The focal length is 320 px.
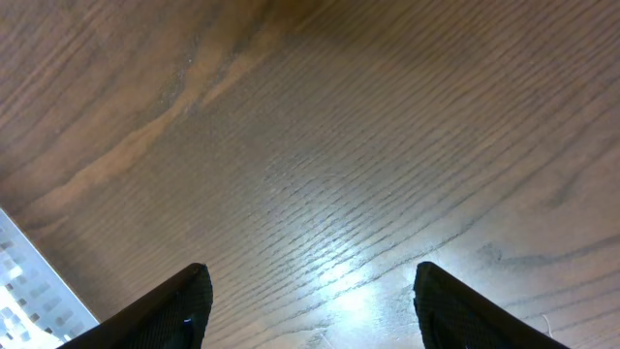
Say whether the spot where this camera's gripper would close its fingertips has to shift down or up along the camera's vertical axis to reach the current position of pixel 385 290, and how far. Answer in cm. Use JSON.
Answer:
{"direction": "down", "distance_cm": 4.8}

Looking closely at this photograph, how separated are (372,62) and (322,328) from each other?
0.19 meters

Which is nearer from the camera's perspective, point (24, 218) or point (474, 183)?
point (474, 183)

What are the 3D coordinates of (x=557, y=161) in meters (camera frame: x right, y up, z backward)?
(0.151, 0.007, -0.188)

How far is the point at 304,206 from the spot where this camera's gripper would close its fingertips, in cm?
11.9

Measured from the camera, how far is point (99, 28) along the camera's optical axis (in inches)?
7.77

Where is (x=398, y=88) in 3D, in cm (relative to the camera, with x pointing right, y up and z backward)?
(5.5, 5.0, -18.7)

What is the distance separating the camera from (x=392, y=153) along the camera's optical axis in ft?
0.65

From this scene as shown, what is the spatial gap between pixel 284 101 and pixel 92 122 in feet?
0.44

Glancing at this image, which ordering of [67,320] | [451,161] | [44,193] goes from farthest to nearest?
1. [67,320]
2. [44,193]
3. [451,161]

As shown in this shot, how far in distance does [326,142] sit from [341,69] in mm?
45

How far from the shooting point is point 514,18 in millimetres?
171

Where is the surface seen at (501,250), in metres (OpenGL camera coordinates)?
(0.128, -0.051, -0.206)

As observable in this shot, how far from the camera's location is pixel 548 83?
6.98 inches

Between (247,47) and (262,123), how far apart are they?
0.05 m

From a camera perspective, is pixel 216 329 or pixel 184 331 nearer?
pixel 184 331

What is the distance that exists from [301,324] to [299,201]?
0.324ft

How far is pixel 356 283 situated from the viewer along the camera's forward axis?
0.733ft

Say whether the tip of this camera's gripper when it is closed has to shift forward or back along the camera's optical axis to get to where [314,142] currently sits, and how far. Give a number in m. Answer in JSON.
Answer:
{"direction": "forward", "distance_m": 0.106}

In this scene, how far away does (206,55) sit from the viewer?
0.19 meters

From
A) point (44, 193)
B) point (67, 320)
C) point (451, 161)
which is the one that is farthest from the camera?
point (67, 320)

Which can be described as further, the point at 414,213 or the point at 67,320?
the point at 67,320

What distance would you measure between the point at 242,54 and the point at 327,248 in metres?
0.14

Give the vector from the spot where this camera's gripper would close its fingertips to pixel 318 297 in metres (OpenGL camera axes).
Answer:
(0.008, -0.056, -0.135)

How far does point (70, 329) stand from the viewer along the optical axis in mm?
258

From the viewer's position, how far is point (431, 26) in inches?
6.96

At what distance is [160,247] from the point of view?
23.4cm
